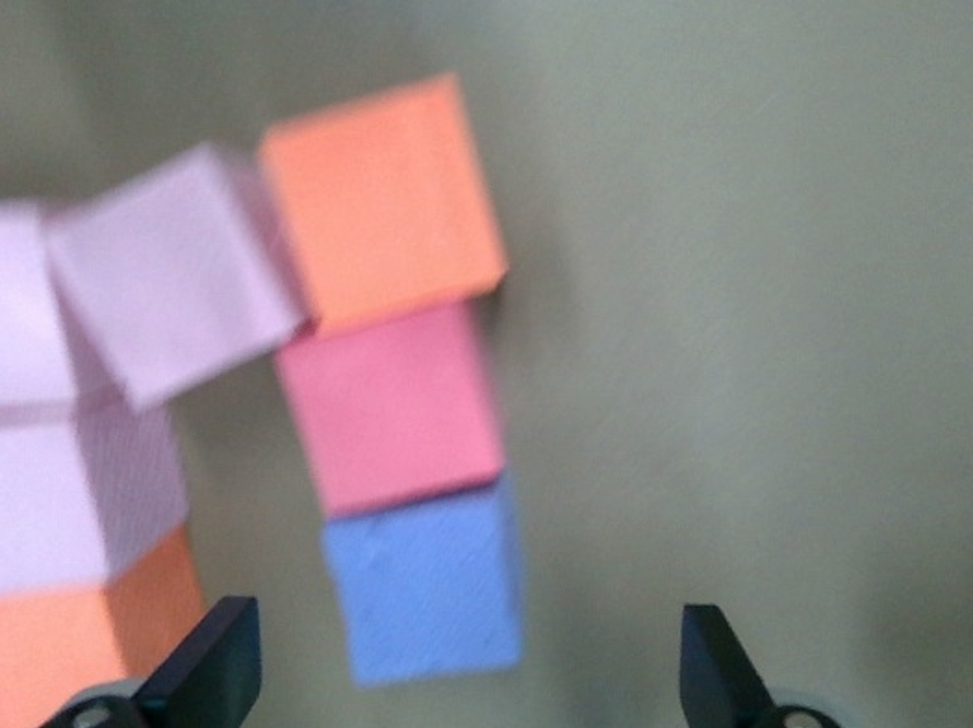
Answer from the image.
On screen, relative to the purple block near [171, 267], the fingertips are lower.
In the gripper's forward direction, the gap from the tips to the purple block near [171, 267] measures 0.062 meters.
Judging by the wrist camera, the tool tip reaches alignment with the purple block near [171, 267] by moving up.
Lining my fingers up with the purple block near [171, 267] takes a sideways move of 0.095 meters left.
